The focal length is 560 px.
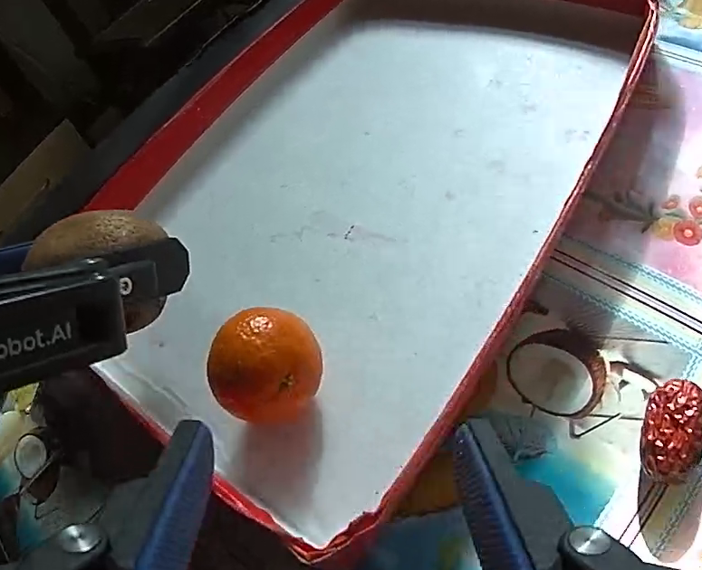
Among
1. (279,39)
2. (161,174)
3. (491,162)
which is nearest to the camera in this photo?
(491,162)

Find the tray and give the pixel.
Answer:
(601, 133)

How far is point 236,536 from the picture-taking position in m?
0.163

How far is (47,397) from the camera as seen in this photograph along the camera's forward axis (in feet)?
0.737

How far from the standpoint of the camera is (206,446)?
0.353 feet

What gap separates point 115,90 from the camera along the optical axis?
1459 mm

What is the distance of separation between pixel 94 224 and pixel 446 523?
14.1cm

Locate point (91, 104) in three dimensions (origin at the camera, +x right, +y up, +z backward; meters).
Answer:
(-0.804, 0.567, -1.538)

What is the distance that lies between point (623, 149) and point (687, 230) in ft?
0.155

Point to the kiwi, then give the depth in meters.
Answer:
(93, 232), 0.161 meters

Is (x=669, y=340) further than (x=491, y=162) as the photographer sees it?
No

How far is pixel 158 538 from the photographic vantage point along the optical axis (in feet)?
0.255

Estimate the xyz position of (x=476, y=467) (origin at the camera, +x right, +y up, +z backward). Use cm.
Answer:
(2.4, -3.4, -10.0)

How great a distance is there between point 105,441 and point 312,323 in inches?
3.79

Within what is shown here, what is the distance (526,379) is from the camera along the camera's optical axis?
0.546 ft

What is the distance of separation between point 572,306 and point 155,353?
0.524 feet

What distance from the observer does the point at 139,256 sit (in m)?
0.152

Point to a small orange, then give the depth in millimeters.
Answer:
[265,365], 156 millimeters

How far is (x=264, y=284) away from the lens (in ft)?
0.719
